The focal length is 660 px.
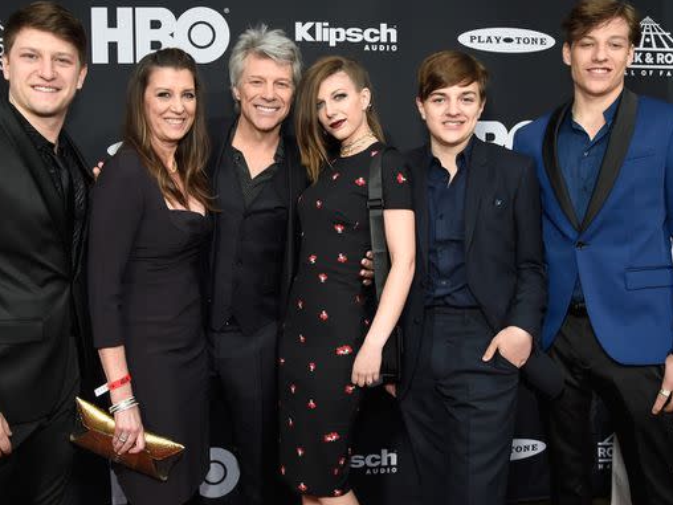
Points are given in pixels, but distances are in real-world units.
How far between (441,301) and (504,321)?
0.19 m

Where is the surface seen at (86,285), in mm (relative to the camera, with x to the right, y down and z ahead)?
(-716, 95, 1871)

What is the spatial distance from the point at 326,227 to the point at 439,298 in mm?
404

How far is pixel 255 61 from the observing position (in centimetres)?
220

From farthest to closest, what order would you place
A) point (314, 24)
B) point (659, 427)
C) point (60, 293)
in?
point (314, 24) > point (659, 427) > point (60, 293)

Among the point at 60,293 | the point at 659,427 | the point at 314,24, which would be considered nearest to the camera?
the point at 60,293

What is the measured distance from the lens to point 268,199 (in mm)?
2177

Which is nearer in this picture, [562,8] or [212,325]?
[212,325]

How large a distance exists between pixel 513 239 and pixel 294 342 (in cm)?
74

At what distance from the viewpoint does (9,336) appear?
1.67 metres

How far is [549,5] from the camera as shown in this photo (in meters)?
2.93

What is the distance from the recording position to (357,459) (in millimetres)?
2930

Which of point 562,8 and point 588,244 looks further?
point 562,8

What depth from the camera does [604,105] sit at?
214 centimetres

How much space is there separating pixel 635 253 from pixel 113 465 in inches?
66.7

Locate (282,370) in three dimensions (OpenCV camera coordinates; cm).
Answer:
(-17, 38, 211)

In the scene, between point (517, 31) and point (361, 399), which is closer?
point (361, 399)

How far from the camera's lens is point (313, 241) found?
206 centimetres

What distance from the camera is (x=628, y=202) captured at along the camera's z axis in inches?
80.4

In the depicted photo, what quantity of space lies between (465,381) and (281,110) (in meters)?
1.05

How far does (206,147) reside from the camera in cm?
211

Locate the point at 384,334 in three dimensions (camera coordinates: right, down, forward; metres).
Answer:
(0.14, 0.24, 1.95)

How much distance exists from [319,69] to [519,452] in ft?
6.48
